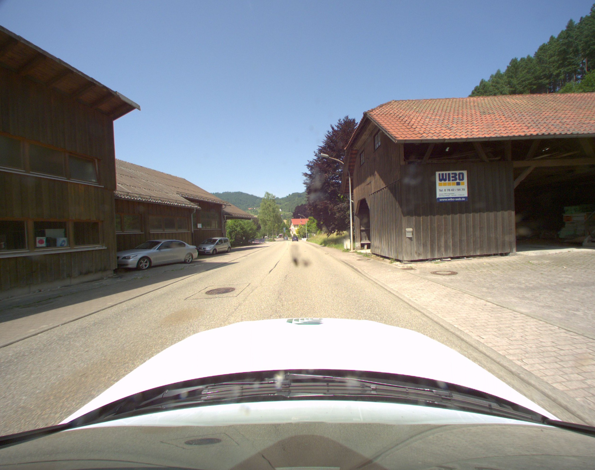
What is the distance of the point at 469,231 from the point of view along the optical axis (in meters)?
9.30

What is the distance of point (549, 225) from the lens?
16768 mm

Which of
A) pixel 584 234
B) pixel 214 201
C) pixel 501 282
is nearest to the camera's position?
pixel 501 282

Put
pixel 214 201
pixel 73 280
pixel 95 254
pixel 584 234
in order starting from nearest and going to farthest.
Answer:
1. pixel 73 280
2. pixel 95 254
3. pixel 584 234
4. pixel 214 201

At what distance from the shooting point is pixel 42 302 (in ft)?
19.9

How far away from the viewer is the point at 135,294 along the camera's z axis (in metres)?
6.48

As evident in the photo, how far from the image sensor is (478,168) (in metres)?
9.29

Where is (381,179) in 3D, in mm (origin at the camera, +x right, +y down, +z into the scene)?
(4125, -2738, 11485)

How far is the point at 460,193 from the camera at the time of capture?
9273 millimetres

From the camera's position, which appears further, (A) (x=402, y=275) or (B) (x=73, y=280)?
(B) (x=73, y=280)

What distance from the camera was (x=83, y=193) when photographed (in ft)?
27.0

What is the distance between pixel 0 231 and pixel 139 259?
17.0 ft

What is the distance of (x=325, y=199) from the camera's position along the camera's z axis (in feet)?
82.7

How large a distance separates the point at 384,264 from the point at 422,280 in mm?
3290

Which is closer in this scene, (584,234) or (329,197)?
(584,234)

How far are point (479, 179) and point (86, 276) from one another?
52.3 ft

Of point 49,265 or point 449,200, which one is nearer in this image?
point 49,265

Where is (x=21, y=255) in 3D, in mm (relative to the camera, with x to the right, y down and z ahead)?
(-8292, 635, 6601)

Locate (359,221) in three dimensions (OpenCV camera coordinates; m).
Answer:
(4.51, -0.95, 17.43)

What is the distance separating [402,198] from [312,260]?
638 centimetres

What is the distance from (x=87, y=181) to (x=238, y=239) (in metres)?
41.1

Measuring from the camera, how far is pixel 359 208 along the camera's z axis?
17377 mm

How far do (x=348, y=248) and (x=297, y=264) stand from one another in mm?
7467
